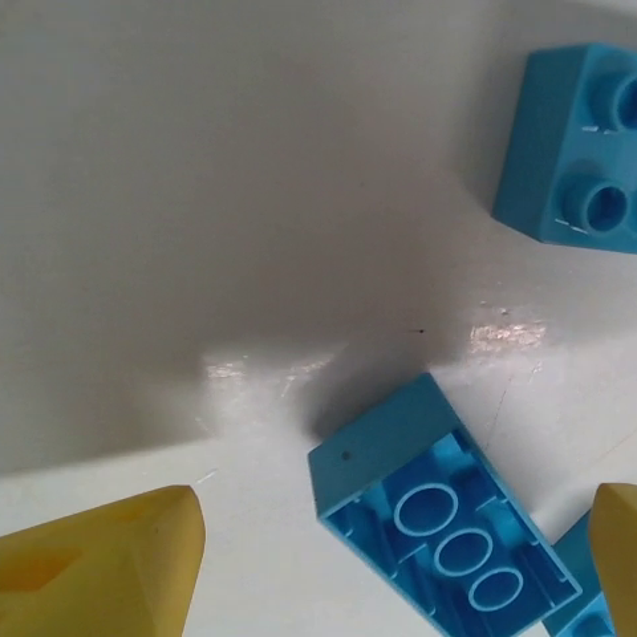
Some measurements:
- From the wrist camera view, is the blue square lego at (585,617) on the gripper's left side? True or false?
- false
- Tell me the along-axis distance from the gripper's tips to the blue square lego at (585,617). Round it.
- Around 2 cm forward.
